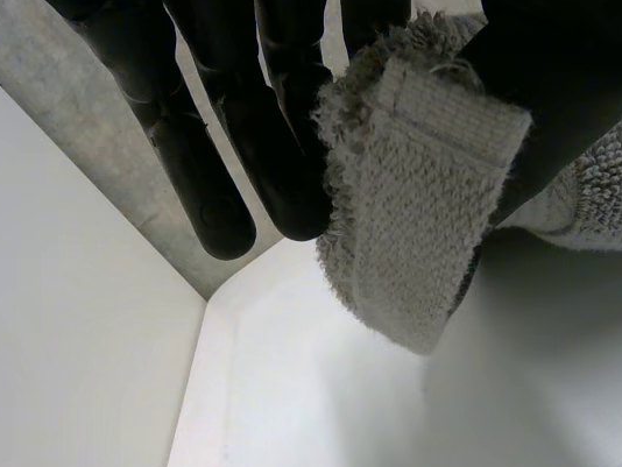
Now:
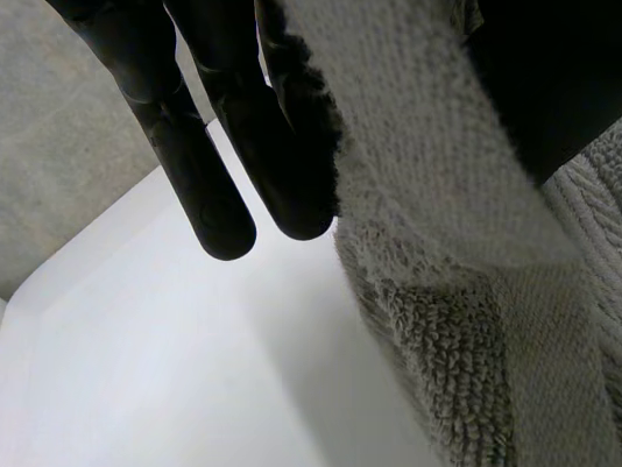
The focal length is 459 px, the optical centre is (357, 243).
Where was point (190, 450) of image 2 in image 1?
[390, 437]
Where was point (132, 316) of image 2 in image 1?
[324, 322]
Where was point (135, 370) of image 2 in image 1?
[331, 367]
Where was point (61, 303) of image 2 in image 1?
[256, 306]
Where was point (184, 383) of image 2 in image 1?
[380, 382]
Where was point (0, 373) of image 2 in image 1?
[207, 356]
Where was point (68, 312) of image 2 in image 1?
[263, 314]
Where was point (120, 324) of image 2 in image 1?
[313, 328]
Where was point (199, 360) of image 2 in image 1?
[394, 364]
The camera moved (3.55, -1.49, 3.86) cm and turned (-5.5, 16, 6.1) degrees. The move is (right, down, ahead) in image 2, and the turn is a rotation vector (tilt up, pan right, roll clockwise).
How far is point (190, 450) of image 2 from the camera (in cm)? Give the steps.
Match in image 1: (390, 437)
Lens distortion: small
With the camera's turn undone = (390, 437) rotated by (5.5, -16, -6.1) degrees = (280, 391)
Shift in x = 280 - 190 = 90 px
Pixels from centre = 280 - 357 = -77 px
Depth = (focal length · move right - pixels from centre · move ahead) / shift = (459 · 3.55 - (-77) · 3.86) / 90 = (1629.45 - (-297.22)) / 90 = 1926.67 / 90 = 21.4 cm
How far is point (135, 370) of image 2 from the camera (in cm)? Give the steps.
Match in image 1: (331, 367)
Lens distortion: small
With the camera's turn undone = (331, 367) rotated by (5.5, -16, -6.1) degrees = (211, 335)
Shift in x = 211 - 135 = 76 px
Pixels from centre = 211 - 357 = -146 px
Depth = (focal length · move right - pixels from centre · move ahead) / shift = (459 · 3.55 - (-146) · 3.86) / 76 = (1629.45 - (-563.56)) / 76 = 2193.01 / 76 = 28.9 cm
